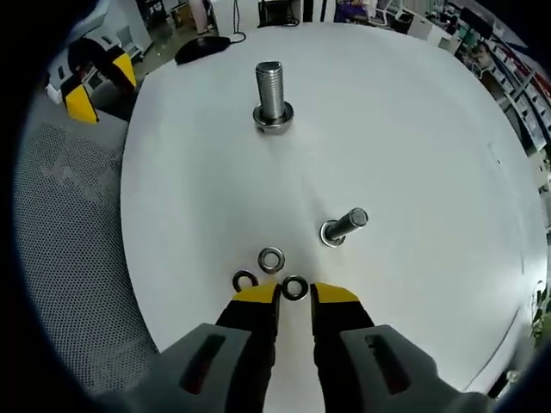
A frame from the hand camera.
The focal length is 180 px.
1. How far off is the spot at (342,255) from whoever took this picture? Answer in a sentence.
It's 5.1 inches away.
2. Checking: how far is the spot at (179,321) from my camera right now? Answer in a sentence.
That's 4.4 inches.
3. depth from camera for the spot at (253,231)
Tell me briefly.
5.3 inches, roughly.
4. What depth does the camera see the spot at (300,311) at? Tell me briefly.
4.6 inches or so.
